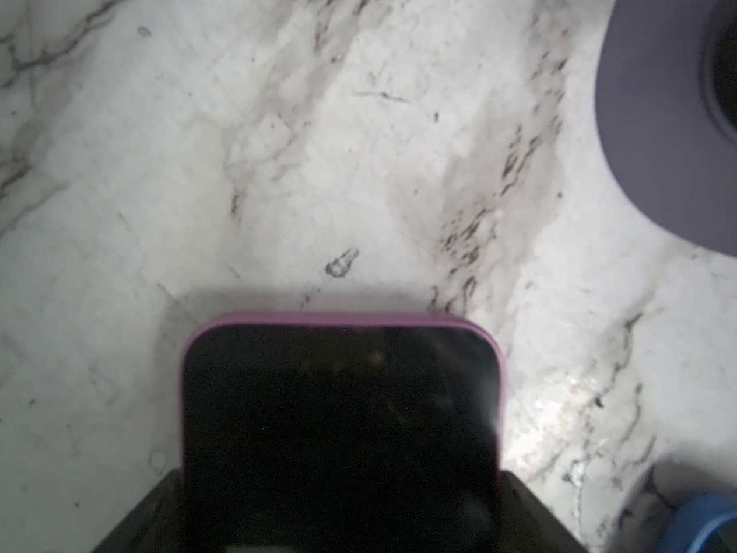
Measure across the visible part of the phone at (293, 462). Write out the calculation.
True size ≈ 6.8 cm
Edges: (182, 462), (497, 462)
Size in the image = 497 - 182 = 315 px
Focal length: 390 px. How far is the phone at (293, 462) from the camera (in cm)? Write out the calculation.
Depth = focal length · true size / size in the image = 390 · 6.8 / 315 = 8.4 cm
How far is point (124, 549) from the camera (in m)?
0.069
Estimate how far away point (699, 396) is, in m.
0.095
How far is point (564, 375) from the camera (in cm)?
9.3
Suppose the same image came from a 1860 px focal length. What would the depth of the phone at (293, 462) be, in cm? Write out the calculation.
Depth = focal length · true size / size in the image = 1860 · 6.8 / 315 = 40.2 cm
